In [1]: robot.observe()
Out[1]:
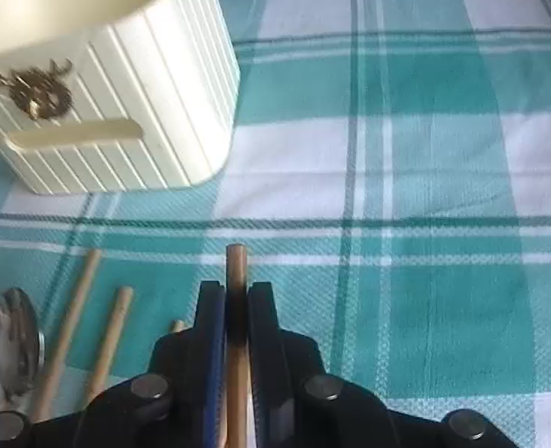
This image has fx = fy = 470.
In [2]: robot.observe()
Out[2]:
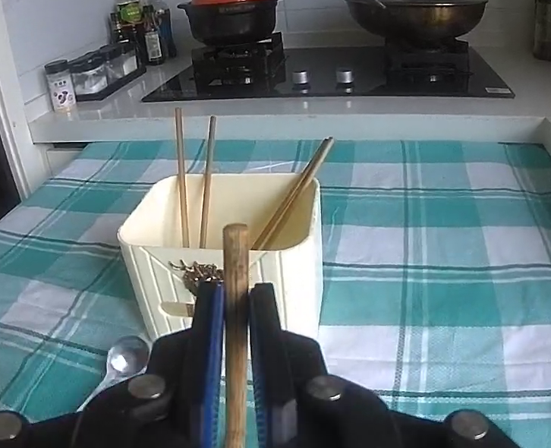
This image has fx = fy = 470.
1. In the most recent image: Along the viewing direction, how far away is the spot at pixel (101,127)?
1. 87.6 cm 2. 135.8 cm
1.
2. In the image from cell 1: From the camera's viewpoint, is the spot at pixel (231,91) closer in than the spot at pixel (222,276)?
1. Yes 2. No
2.
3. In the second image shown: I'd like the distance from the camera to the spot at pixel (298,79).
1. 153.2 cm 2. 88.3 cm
2.
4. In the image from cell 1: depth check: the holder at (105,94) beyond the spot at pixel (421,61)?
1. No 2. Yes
1.
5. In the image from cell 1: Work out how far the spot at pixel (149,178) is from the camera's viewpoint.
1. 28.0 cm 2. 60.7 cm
1.
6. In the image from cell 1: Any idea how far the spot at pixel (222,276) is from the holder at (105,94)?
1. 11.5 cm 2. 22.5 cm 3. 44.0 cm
1.
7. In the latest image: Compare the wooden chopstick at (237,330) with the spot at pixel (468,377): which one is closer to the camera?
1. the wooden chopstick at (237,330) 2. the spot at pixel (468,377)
1.
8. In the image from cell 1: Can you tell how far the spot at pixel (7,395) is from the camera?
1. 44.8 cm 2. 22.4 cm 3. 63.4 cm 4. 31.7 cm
2.
